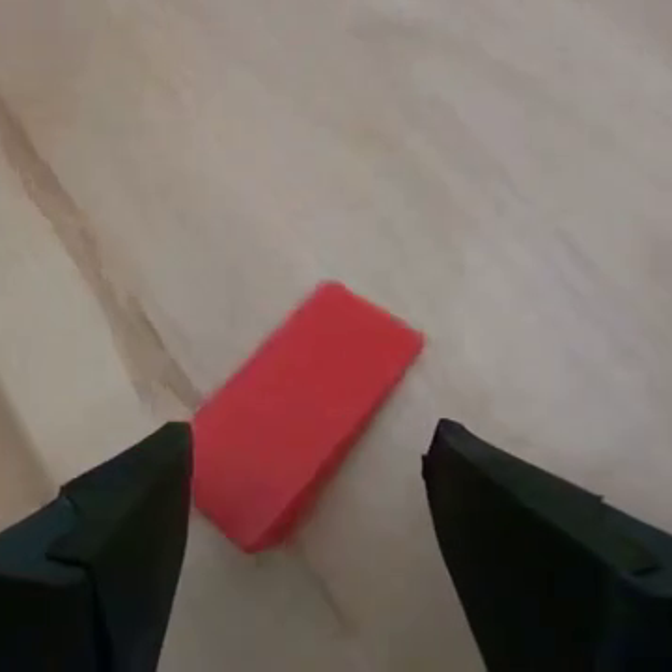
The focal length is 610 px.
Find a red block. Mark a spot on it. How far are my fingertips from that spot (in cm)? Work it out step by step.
Where the fingertips would meet: pixel (317, 442), depth ≈ 10.9 cm
Red block: pixel (279, 422), depth ≈ 13.5 cm
Forward = object depth − fingertip depth = 13.5 − 10.9 = 2.6 cm
Right of the fingertips ≈ -0.6 cm
Down from the fingertips ≈ 0.0 cm
Total distance = √(forward² + right² + down²) = √(2.6² + (-0.6)² + 0.0²) = 2.7 cm
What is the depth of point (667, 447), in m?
0.12
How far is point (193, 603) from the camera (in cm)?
14.6
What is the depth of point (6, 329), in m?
0.18
